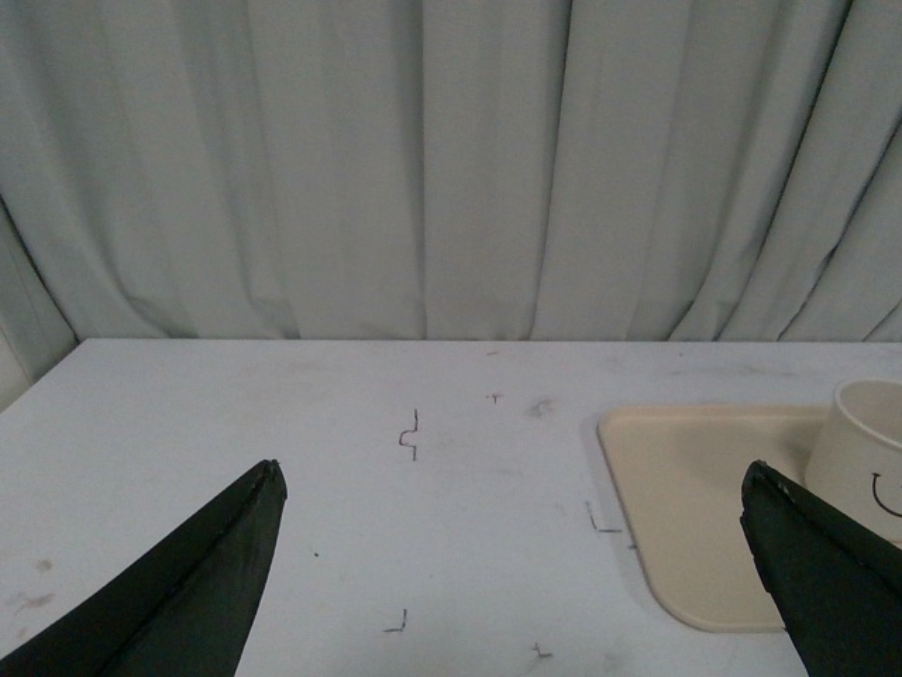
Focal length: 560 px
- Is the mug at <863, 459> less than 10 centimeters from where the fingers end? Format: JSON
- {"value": false}
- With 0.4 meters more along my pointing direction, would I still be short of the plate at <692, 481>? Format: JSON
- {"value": false}
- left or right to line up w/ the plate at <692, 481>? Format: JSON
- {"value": "right"}
